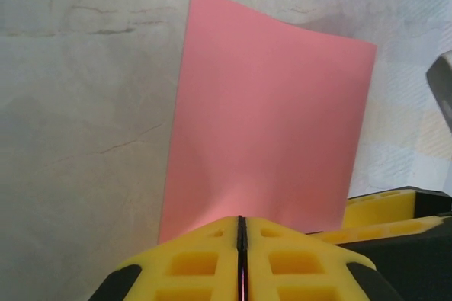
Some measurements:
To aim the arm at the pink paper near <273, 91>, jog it one centimetre right and three centimetres up.
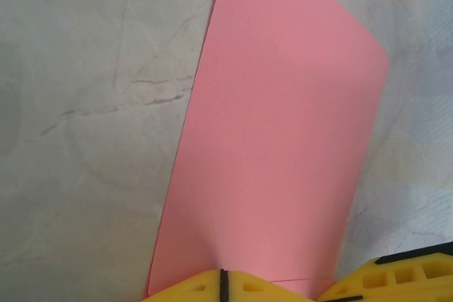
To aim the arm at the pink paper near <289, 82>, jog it two centimetres right and five centimetres up.
